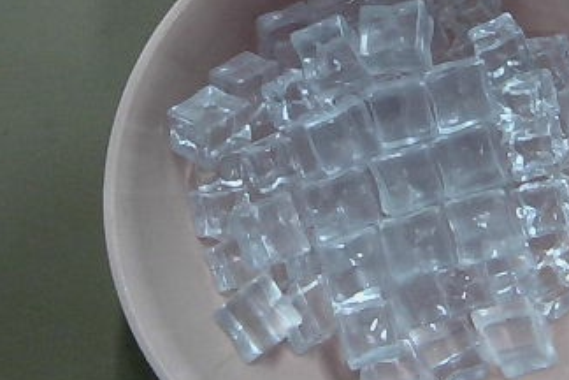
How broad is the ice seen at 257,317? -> 25 mm, roughly.
